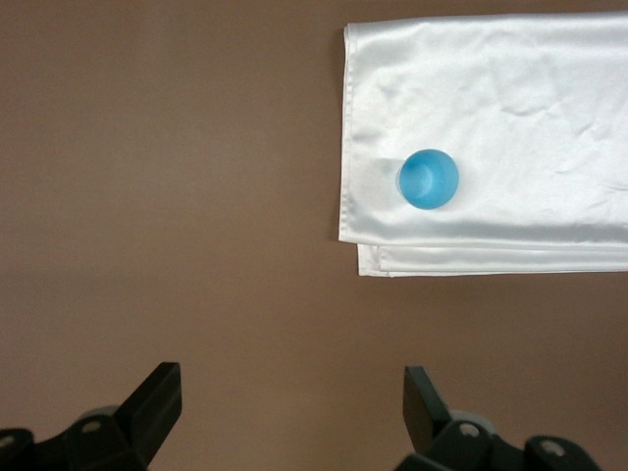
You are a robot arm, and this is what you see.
If you kept only the pixel columns with index below width / 2, would the white cloth at 520,95 still be visible?
=> no
If someone looks at this photo as it is, which side, right or left, should they search for the blue cup?
=> right
